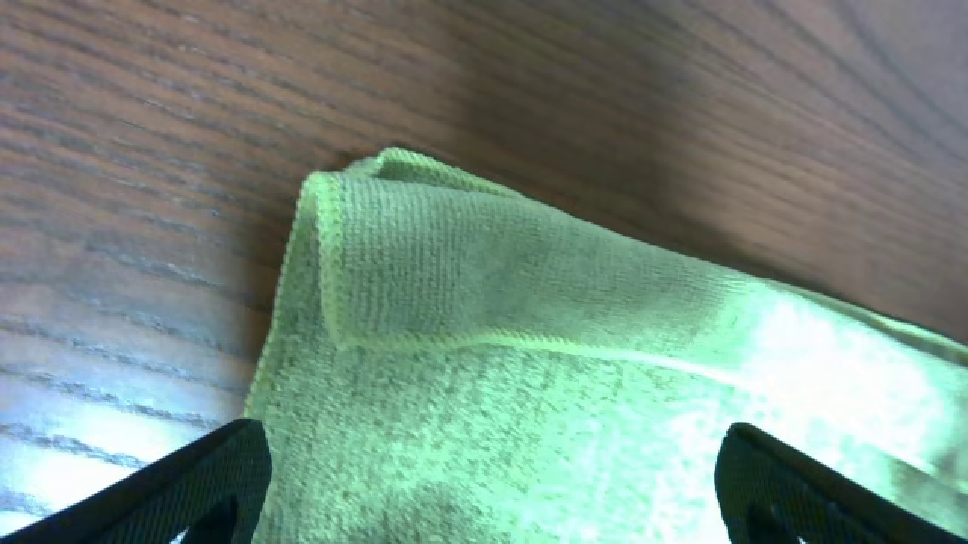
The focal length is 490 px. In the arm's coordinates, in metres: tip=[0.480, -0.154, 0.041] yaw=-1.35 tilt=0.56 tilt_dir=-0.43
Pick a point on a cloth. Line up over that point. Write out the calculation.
Cloth: at (516, 363)
Spot straight below the gripper: (430, 391)
Offset right in the image ≈ 0.024 m
Offset up in the image ≈ 0.007 m
Image right, in the arm's axes = (cos(yaw), sin(yaw)) = (cos(-1.35), sin(-1.35)) = (0.219, -0.976)
Image up, in the arm's axes = (-sin(yaw), cos(yaw)) = (0.976, 0.219)
Move = offset right · image right + offset up · image up = 0.024 · (0.219, -0.976) + 0.007 · (0.976, 0.219) = (0.012, -0.022) m
New position = tip + move = (0.480, -0.154) + (0.012, -0.022) = (0.492, -0.176) m
Distance to move = √(0.012² + (-0.022)²) = 0.025 m
Already lined up (within 0.02 m)? 0.025 ≥ 0.02, so no
